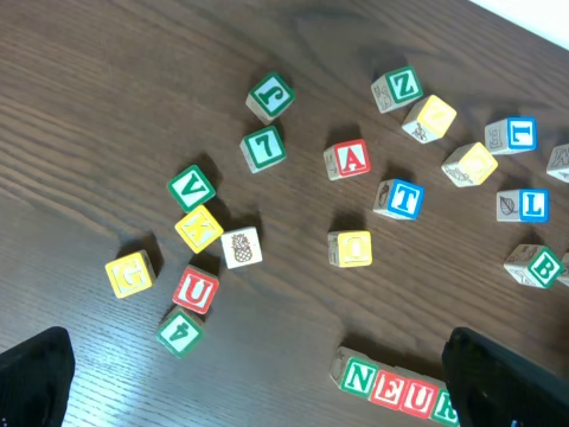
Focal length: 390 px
How wide is the yellow-faced cube seen at (198, 227), for grasping purposes? [m] A rough figure will do.
0.03

Before I pick it up, is the yellow cube seen at (129, 271) wider than 0.02 m? Answer yes or no.
Yes.

the depth at the yellow cube seen at (129, 271)? [m] A rough figure will do.
0.31

